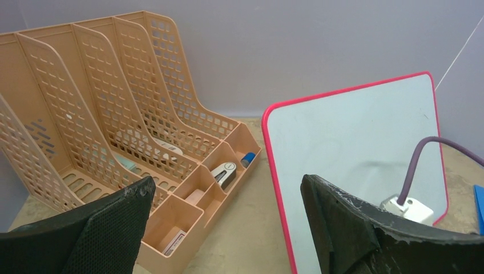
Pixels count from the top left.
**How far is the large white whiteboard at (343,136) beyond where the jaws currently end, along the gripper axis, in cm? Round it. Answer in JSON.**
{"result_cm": 15}

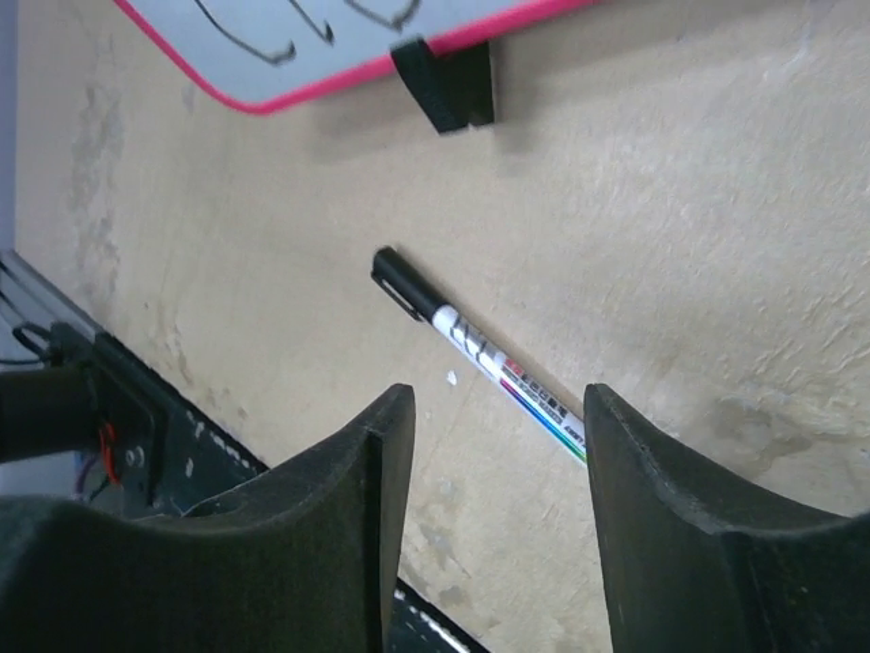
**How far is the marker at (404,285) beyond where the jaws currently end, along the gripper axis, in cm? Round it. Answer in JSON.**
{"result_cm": 8}

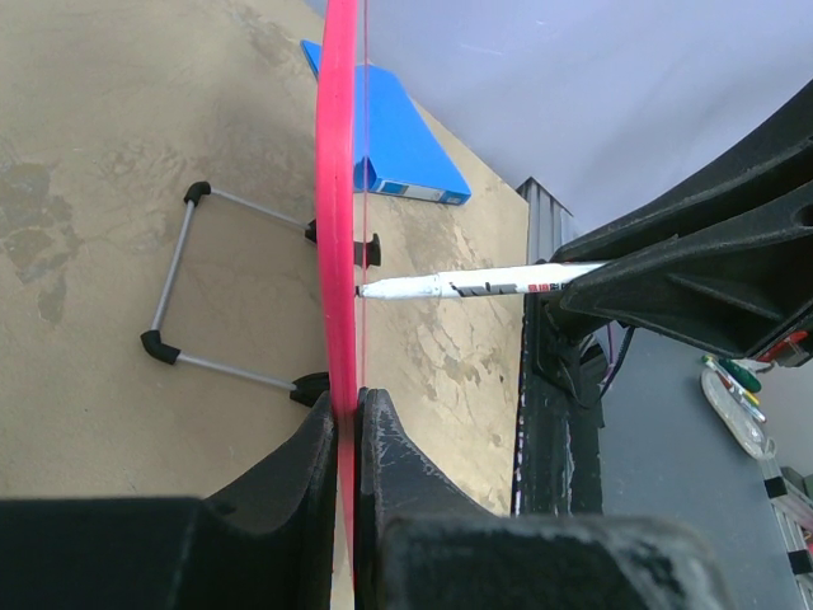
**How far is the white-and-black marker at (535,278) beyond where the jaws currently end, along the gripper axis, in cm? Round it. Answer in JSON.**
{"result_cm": 7}

